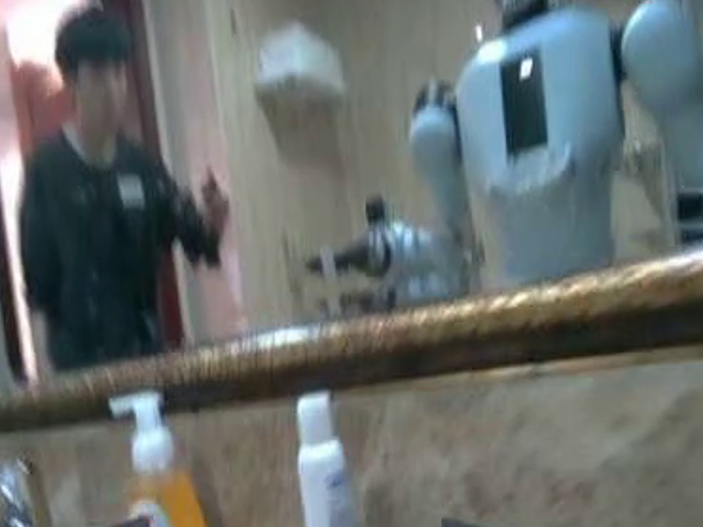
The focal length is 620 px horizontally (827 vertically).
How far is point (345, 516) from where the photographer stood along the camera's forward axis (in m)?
0.483

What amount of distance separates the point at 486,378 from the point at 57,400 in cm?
51.2

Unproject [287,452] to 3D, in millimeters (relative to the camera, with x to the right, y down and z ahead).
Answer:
(-63, 137, 586)

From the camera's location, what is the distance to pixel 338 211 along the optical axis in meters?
3.140

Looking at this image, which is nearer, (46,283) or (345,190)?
(46,283)

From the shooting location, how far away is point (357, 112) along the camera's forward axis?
127.27 inches

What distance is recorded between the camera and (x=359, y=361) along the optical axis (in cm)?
53.4

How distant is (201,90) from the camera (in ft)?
7.964

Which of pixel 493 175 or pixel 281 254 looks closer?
pixel 493 175

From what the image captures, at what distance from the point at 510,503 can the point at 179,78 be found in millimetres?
2254

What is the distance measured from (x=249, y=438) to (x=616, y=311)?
13.37 inches

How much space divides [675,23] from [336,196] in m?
2.109

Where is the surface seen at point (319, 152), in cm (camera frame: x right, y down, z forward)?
(-17.0, -40.0, 305.7)

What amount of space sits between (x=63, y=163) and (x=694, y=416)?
5.266 feet

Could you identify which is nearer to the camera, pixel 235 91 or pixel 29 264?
pixel 29 264

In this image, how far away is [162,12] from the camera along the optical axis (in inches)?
98.67

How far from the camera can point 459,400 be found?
1.669ft

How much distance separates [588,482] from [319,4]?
3.001 metres

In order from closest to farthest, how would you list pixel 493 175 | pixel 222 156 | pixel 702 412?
pixel 702 412 < pixel 493 175 < pixel 222 156

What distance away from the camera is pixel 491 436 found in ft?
1.634

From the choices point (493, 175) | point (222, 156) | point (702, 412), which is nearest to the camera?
point (702, 412)

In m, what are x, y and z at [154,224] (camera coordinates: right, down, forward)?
(-0.566, -0.084, 1.716)

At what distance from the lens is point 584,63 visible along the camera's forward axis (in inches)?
46.48
